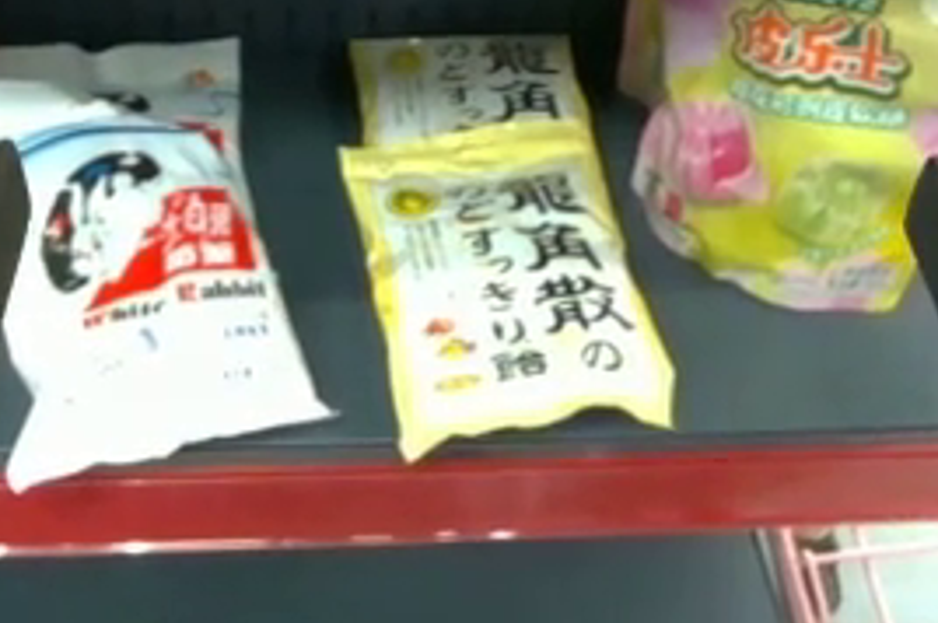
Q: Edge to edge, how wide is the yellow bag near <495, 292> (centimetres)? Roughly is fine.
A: Roughly 12 centimetres.
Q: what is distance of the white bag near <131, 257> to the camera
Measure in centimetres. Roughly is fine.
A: It's roughly 51 centimetres from the lens.
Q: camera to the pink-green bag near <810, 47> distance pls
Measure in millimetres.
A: I'd estimate 499 millimetres.
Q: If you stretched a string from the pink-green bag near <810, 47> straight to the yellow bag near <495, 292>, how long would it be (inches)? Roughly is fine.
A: Approximately 7 inches.
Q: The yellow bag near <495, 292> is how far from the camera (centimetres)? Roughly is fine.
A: Its depth is about 54 centimetres.
